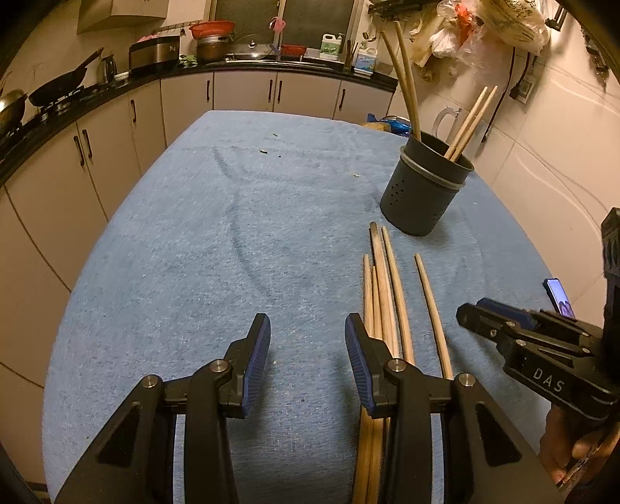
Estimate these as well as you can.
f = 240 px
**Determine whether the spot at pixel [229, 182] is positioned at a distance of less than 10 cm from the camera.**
nope

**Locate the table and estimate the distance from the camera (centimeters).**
[163, 248], 18.6 cm

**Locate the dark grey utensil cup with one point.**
[424, 194]

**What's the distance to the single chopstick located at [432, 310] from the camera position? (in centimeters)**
Looks like 18.5 cm.

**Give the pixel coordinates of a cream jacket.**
I can't answer that: there isn't a cream jacket in the photo.

